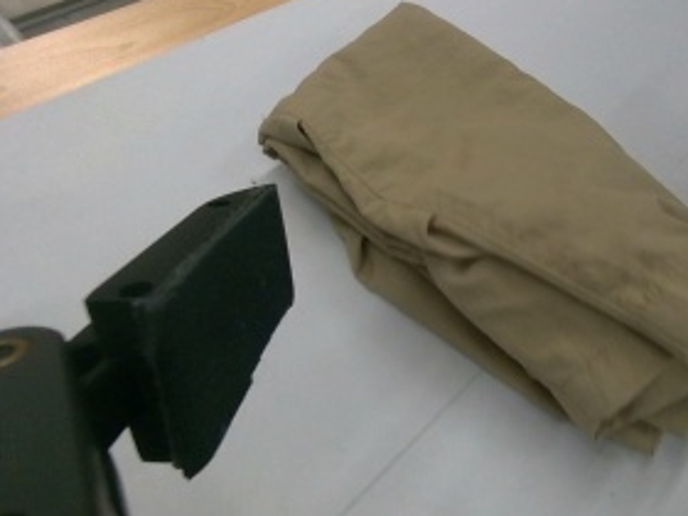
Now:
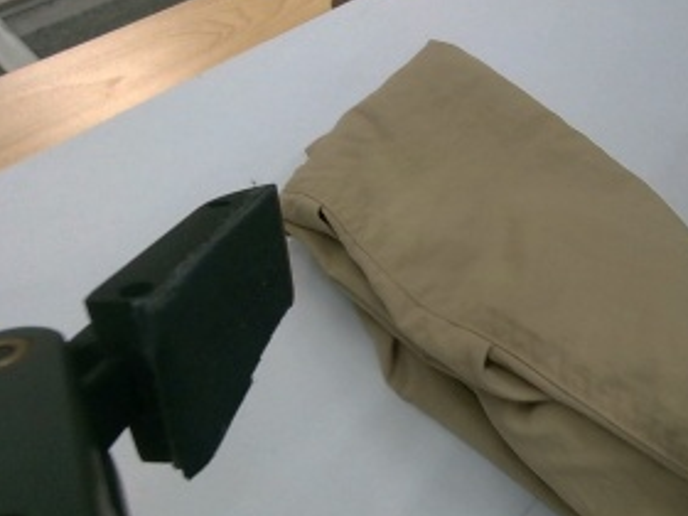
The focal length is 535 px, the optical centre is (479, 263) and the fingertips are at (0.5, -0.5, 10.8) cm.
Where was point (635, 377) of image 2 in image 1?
[549, 226]
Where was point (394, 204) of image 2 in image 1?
[363, 125]
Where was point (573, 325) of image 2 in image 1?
[505, 199]
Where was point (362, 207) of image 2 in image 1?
[335, 124]
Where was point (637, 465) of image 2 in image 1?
[553, 301]
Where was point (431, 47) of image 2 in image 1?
[401, 8]
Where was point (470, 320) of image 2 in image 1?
[419, 202]
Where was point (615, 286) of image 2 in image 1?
[544, 174]
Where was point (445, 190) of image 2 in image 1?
[410, 118]
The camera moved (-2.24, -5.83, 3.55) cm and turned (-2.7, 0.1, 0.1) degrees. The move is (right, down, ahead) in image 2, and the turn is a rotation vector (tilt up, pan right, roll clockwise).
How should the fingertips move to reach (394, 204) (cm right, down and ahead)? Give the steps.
Match in image 1: (363, 125)
Lens distortion: small
Corrected for the turn = (363, 125) rotated by (2.7, -0.1, -0.1) degrees = (360, 98)
Parallax in y = 98 − 204 = -106 px
Pixels from centre = 98 − 263 = -165 px
Depth = (focal length × move down − pixels from centre × move ahead) / parallax = (535 × (-5.83) − (-165) × 3.55) / (-106) = (-3119.05 − (-585.75)) / (-106) = -2533.3 / (-106) = 23.9 cm
Right of the camera = (x − centre x) × depth / focal length = (394 − 479) × 23.9 / 535 = -3.8 cm
Down from the camera = (y − centre y) × depth / focal length = (204 − 263) × 23.9 / 535 = -2.6 cm
From the fingertips = (right, down, depth) − fingertips = (-3.8, -2.6, 23.9) − (0.5, -0.5, 10.8) = (-4.3, -2.1, 13.1) cm
Would closing now pinch that exact spot? no
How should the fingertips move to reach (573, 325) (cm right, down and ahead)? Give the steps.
Match in image 1: (505, 199)
Lens distortion: small
Corrected for the turn = (505, 199) rotated by (2.7, -0.1, -0.1) degrees = (504, 173)
Parallax in y = 173 − 325 = -152 px
Pixels from centre = 173 − 263 = -90 px
Depth = (focal length × move down − pixels from centre × move ahead) / parallax = (535 × (-5.83) − (-90) × 3.55) / (-152) = (-3119.05 − (-319.5)) / (-152) = -2799.55 / (-152) = 18.4 cm
Right of the camera = (x − centre x) × depth / focal length = (573 − 479) × 18.4 / 535 = 3.2 cm
Down from the camera = (y − centre y) × depth / focal length = (325 − 263) × 18.4 / 535 = 2.1 cm
From the fingertips = (right, down, depth) − fingertips = (3.2, 2.1, 18.4) − (0.5, -0.5, 10.8) = (2.7, 2.6, 7.6) cm
Would closing now pinch that exact spot? no
